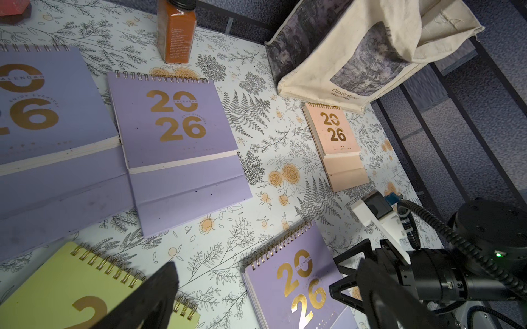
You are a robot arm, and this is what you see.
Pointing the fingers straight at the yellow-green calendar at [57, 284] calls for a shift of nineteen centimetres left and eight centimetres down.
Relative to the camera, the yellow-green calendar at [57, 284] sits at a depth of seventeen centimetres.
